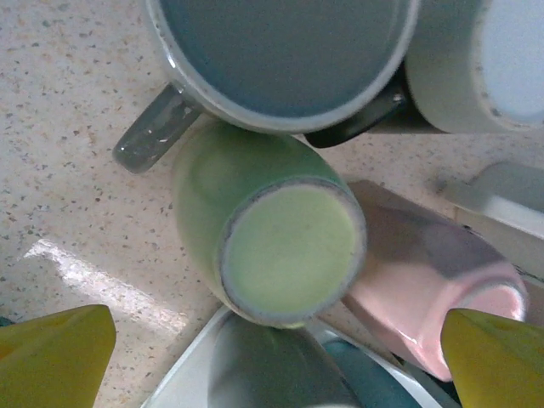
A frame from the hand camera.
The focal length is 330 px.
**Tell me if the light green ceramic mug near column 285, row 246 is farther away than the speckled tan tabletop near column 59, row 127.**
no

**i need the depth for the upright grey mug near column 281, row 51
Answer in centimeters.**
8.8

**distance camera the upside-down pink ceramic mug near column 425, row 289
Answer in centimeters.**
14.1

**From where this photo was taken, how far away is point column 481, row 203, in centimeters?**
21.2

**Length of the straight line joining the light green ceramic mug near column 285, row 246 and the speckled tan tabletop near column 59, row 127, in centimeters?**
14.2

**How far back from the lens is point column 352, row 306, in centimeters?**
18.6

